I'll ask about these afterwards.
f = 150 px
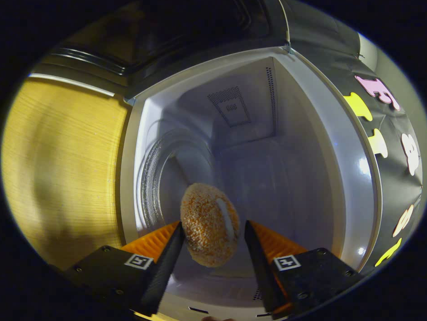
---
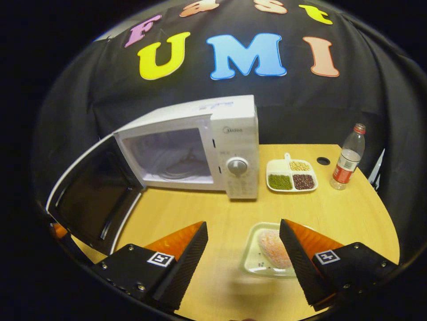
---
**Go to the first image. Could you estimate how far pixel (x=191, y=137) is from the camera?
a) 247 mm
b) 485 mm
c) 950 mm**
a) 247 mm

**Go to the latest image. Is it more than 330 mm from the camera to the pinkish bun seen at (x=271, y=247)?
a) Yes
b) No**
b) No

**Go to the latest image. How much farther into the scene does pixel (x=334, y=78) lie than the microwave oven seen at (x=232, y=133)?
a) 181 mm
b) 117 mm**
b) 117 mm

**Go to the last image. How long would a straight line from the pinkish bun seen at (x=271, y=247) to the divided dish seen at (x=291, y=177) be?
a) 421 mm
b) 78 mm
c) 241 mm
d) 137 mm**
c) 241 mm

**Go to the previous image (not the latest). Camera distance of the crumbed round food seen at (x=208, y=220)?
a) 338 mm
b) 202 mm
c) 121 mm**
c) 121 mm

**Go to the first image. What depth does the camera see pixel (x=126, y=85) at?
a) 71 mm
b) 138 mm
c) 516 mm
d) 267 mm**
b) 138 mm

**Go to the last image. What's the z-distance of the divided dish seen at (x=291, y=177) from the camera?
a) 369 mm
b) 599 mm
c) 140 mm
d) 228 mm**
a) 369 mm

